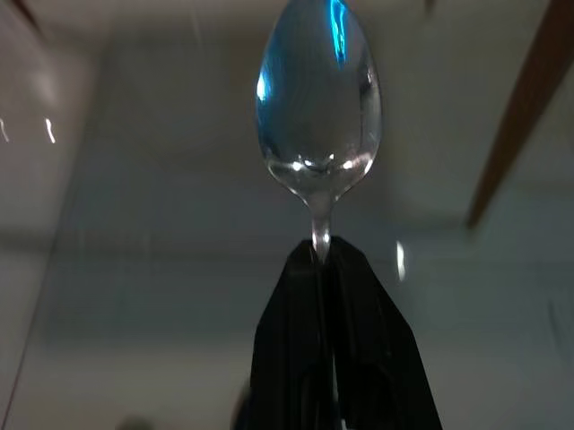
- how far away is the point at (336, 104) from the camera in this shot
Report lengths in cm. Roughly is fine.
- Roughly 12 centimeters
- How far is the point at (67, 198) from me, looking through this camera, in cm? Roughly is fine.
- Roughly 86 centimeters
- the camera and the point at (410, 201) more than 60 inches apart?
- No
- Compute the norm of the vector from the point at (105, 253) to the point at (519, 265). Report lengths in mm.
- Roughly 927 millimeters
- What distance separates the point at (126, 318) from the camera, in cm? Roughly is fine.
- Roughly 79 centimeters
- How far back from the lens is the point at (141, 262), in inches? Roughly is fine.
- Roughly 32 inches
